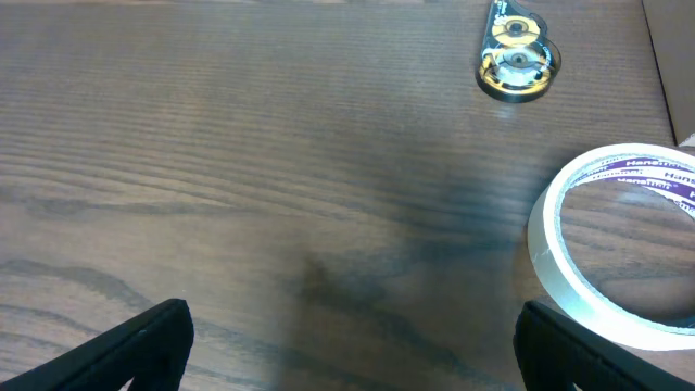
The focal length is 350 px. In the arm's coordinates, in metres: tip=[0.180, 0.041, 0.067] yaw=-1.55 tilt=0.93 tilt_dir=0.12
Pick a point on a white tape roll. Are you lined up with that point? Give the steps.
White tape roll: at (655, 167)
Going straight down, the gripper lands at: (369, 342)
Gap right in the image: about 0.142 m
Gap up in the image: about 0.076 m
Image right, in the arm's axes = (cos(yaw), sin(yaw)) = (cos(-1.55), sin(-1.55)) = (0.021, -1.000)
Image up, in the arm's axes = (-sin(yaw), cos(yaw)) = (1.000, 0.021)
Move = gap right * image right + gap up * image up = 0.142 * (0.021, -1.000) + 0.076 * (1.000, 0.021) = (0.079, -0.140) m
Target = tip + move = (0.180, 0.041) + (0.079, -0.140) = (0.259, -0.099) m
Distance to move = sqrt(0.079^2 + (-0.140)^2) = 0.161 m
Lined up (within 0.02 m)? 0.161 >= 0.02, so no
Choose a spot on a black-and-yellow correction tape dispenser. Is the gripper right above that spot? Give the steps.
Black-and-yellow correction tape dispenser: at (519, 55)
Going straight down, the gripper lands at: (369, 342)
Gap right in the image: about 0.096 m
Gap up in the image: about 0.161 m
Image right, in the arm's axes = (cos(yaw), sin(yaw)) = (cos(-1.55), sin(-1.55)) = (0.021, -1.000)
Image up, in the arm's axes = (-sin(yaw), cos(yaw)) = (1.000, 0.021)
Move = gap right * image right + gap up * image up = 0.096 * (0.021, -1.000) + 0.161 * (1.000, 0.021) = (0.163, -0.093) m
Target = tip + move = (0.180, 0.041) + (0.163, -0.093) = (0.343, -0.052) m
Distance to move = sqrt(0.163^2 + (-0.093)^2) = 0.188 m
Lined up (within 0.02 m)? 0.188 >= 0.02, so no
